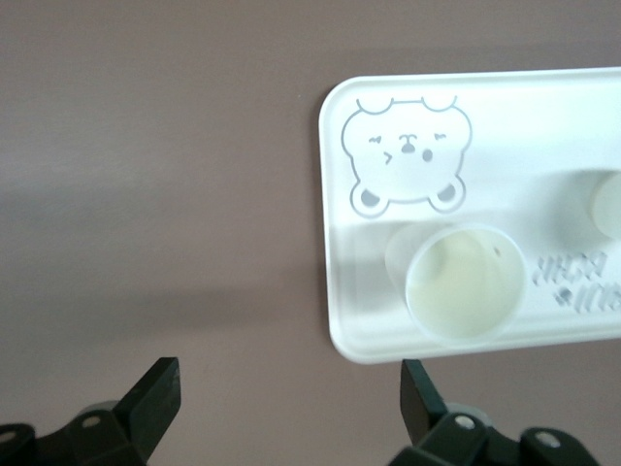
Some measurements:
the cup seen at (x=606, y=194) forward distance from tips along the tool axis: 5.7in
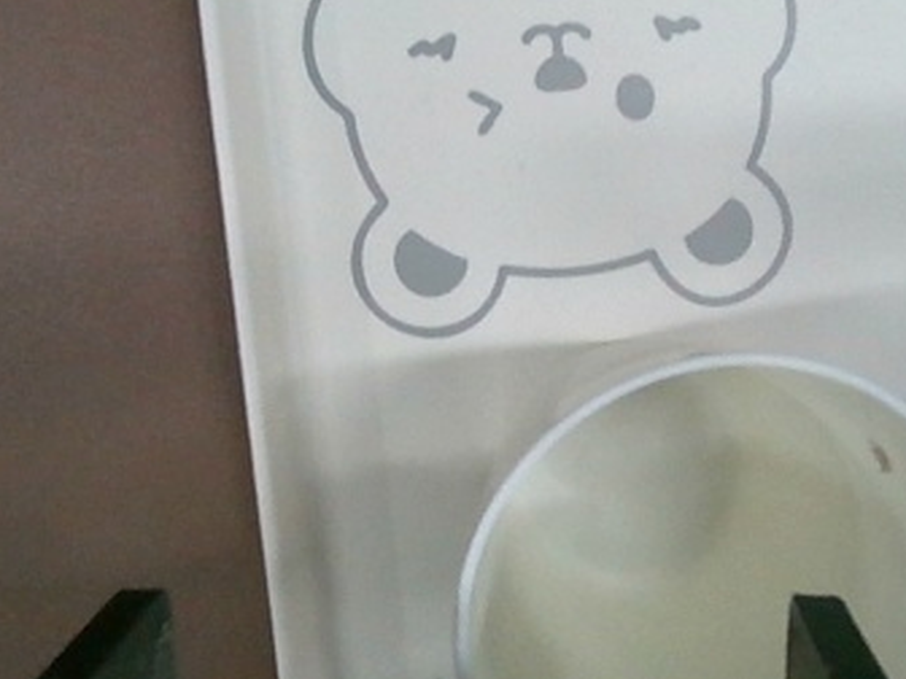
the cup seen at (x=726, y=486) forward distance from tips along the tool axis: 2.4in
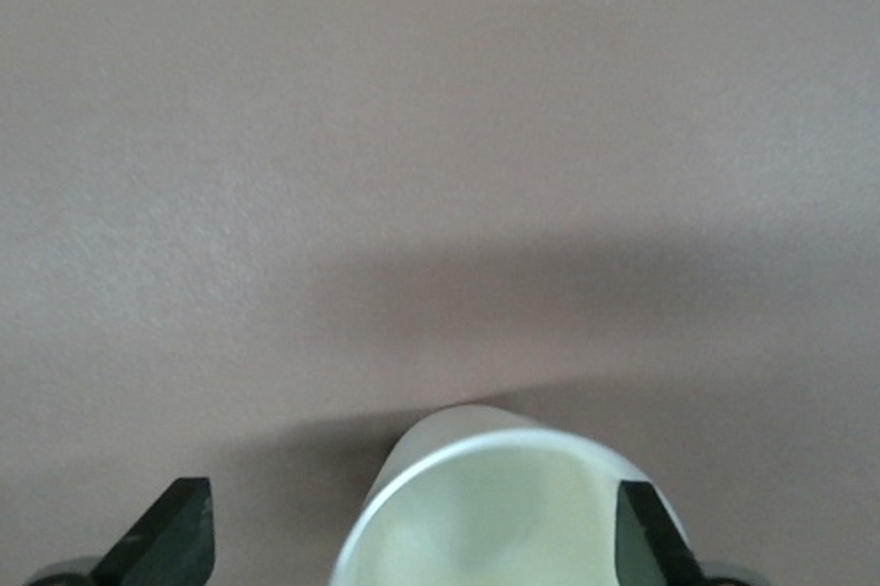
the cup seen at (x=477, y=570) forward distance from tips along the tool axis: 1.9in
